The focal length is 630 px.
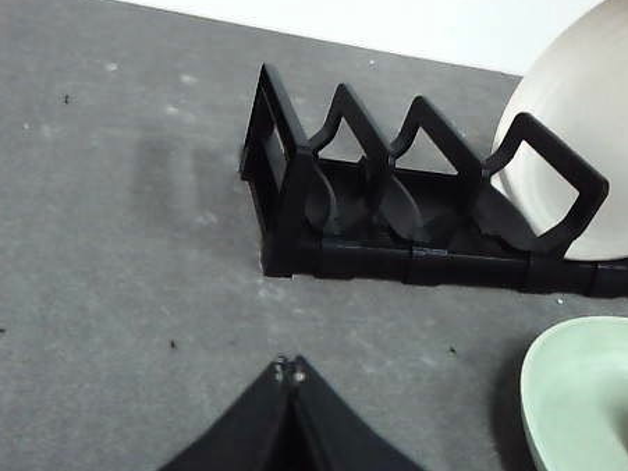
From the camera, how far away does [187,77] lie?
56.7 centimetres

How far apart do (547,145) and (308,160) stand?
0.186 meters

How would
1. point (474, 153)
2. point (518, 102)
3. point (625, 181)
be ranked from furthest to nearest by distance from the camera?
point (518, 102), point (625, 181), point (474, 153)

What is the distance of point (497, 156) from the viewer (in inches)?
18.59

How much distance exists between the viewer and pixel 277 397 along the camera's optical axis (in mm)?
108

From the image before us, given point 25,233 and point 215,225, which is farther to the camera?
point 215,225

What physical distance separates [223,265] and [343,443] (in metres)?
0.267

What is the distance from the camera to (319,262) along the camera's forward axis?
0.359 meters

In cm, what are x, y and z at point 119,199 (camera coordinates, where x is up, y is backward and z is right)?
(2.2, -38.0, -11.8)

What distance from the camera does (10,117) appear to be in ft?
1.402

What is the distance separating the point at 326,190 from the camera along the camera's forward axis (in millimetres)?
396

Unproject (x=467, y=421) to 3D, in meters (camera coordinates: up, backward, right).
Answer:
(-0.088, -0.300, 0.072)

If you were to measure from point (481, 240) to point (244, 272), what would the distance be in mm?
170

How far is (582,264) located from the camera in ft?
1.332

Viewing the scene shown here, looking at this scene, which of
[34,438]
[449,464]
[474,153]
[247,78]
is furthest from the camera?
[247,78]

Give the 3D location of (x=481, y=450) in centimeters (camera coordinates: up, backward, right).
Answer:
(-9.7, -28.7, 7.5)

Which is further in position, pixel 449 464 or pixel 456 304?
pixel 456 304

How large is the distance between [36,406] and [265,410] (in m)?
0.180

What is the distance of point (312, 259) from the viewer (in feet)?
1.174

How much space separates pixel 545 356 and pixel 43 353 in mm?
238

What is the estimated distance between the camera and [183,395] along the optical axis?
26.9 cm

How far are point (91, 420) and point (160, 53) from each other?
43.5 cm

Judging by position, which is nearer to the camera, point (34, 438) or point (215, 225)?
point (34, 438)
